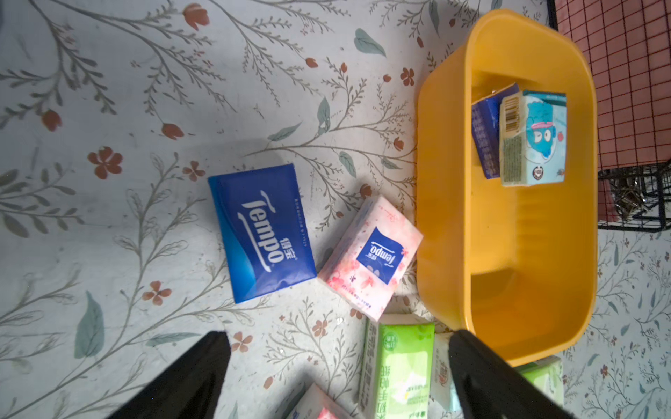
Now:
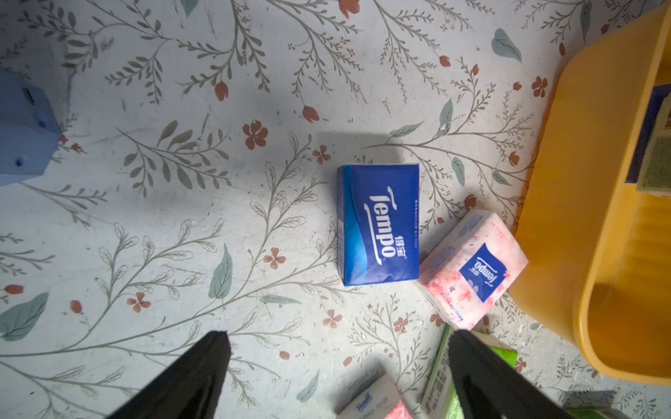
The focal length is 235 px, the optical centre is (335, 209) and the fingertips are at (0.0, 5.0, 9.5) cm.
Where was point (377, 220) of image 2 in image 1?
[256, 227]
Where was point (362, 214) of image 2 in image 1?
[237, 224]
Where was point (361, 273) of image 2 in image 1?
[250, 286]
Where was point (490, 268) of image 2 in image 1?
[387, 249]
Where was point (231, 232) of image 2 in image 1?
[94, 275]
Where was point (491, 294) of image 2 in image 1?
[394, 274]
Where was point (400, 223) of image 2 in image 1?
[283, 225]
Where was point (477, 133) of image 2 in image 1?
[358, 126]
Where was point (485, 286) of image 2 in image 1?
[386, 268]
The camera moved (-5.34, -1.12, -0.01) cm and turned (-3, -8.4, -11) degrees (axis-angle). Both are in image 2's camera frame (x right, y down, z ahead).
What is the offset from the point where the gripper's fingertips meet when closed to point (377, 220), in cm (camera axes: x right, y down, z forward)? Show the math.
Match in image 1: (256, 227)
Lens distortion: small
With the camera's turn undone = (256, 227) rotated by (3, 8.4, 11) degrees = (292, 203)
Disparity in x = 292 - 377 = -85 px
Pixels from centre = 292 - 335 = -43 px
Depth = (focal length * move right - pixels from centre * move ahead) / disparity = (235 * (-5.34) - (-43) * (-0.01)) / (-85) = (-1254.9 - 0.43) / (-85) = -1255.33 / (-85) = 14.8 cm
Right of the camera = (x - centre x) * depth / focal length = (377 - 335) * 14.8 / 235 = 2.6 cm
Down from the camera = (y - centre y) * depth / focal length = (220 - 209) * 14.8 / 235 = 0.7 cm
Offset = (right, down, depth) - fingertips = (2.6, 0.7, 14.8) - (0.0, 5.0, 9.5) = (2.6, -4.3, 5.3) cm
Is that point where the fingertips would close? no
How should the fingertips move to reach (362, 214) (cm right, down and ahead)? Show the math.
Match in image 1: (237, 224)
Lens distortion: small
With the camera's turn undone = (237, 224) rotated by (3, 8.4, 11) degrees = (275, 196)
Disparity in x = 275 - 362 = -87 px
Pixels from centre = 275 - 335 = -60 px
Depth = (focal length * move right - pixels from centre * move ahead) / disparity = (235 * (-5.34) - (-60) * (-0.01)) / (-87) = (-1254.9 - 0.6) / (-87) = -1255.5 / (-87) = 14.4 cm
Right of the camera = (x - centre x) * depth / focal length = (362 - 335) * 14.4 / 235 = 1.7 cm
Down from the camera = (y - centre y) * depth / focal length = (214 - 209) * 14.4 / 235 = 0.3 cm
Offset = (right, down, depth) - fingertips = (1.7, 0.3, 14.4) - (0.0, 5.0, 9.5) = (1.7, -4.7, 4.9) cm
Is that point where the fingertips would close? no
